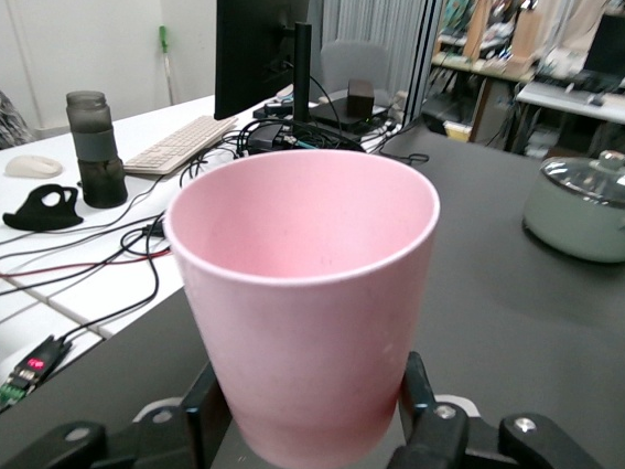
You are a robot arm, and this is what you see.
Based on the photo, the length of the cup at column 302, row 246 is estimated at 9.5 cm.
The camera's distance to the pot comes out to 77.9 cm.
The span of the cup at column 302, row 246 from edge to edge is 5.7 cm.
